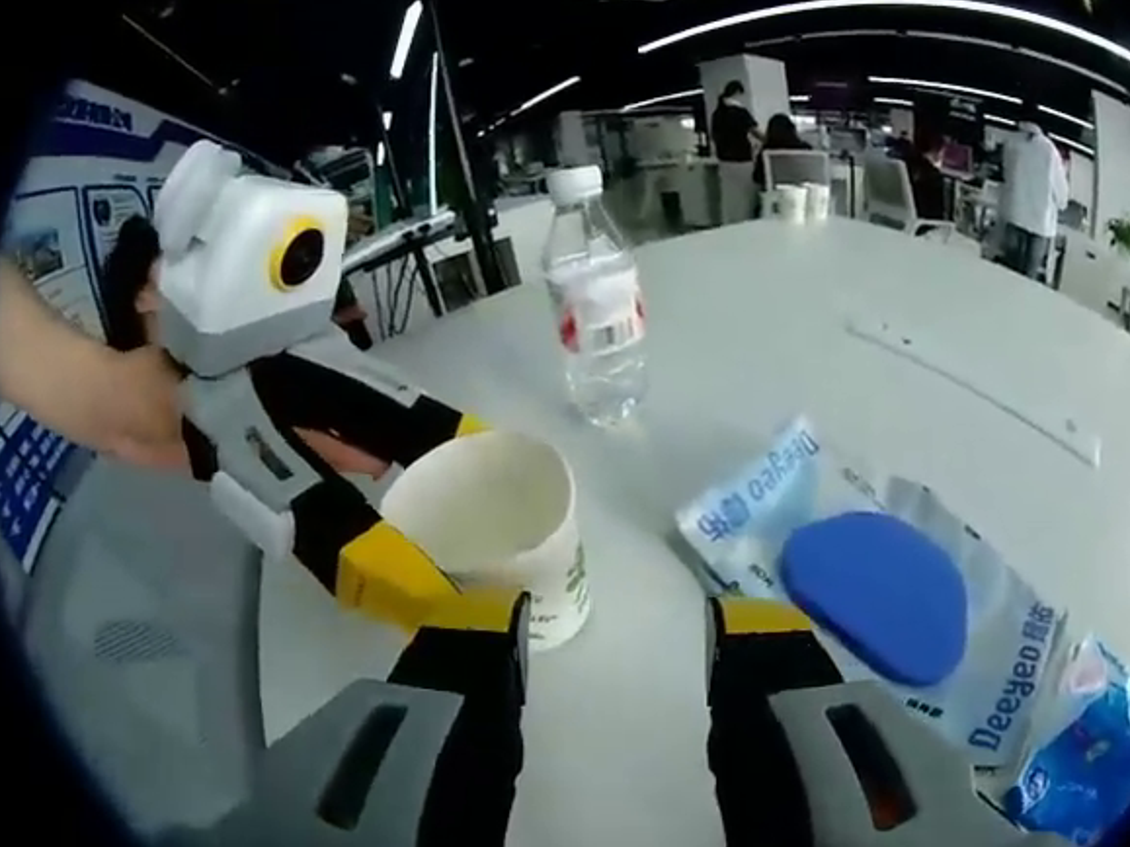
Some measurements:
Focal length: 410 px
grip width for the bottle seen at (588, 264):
2.1 inches
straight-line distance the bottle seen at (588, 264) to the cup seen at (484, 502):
5.9 inches
